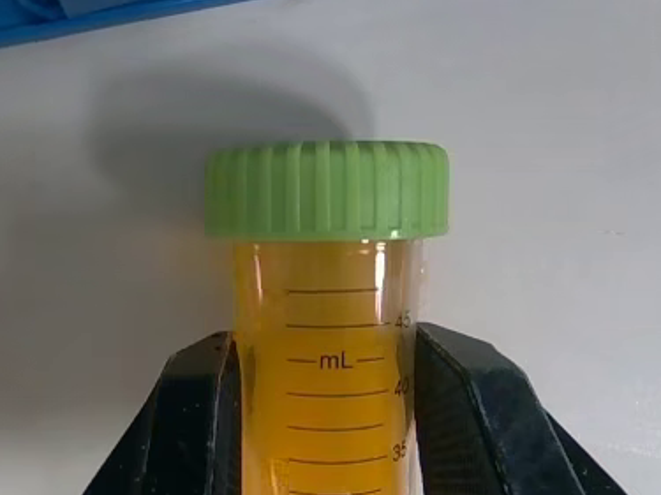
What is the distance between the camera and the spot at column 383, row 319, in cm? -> Maybe 9.6 centimetres.
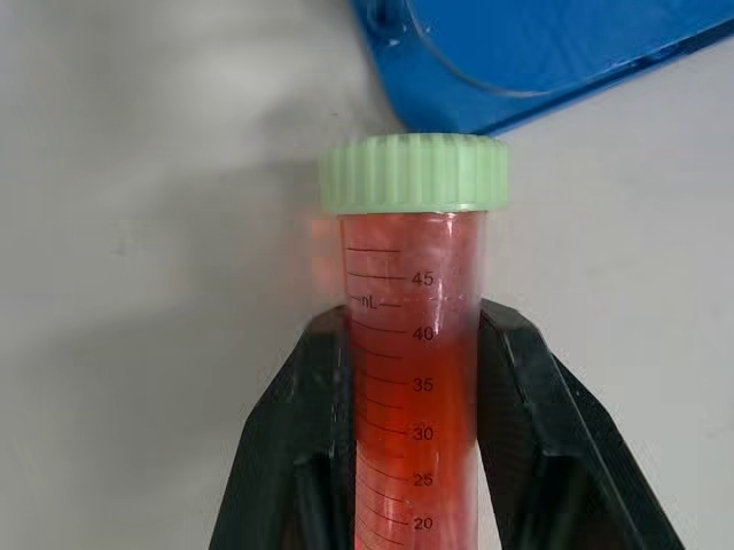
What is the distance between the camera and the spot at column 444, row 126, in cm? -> Maybe 8.9 centimetres.
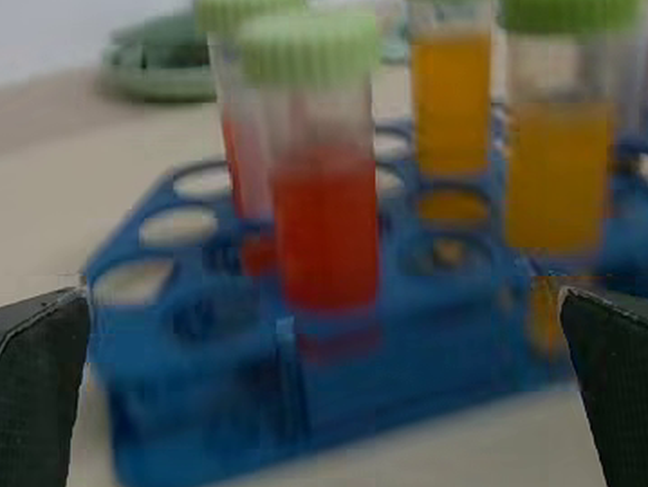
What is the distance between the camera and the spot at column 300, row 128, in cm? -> Maybe 16.8 centimetres.
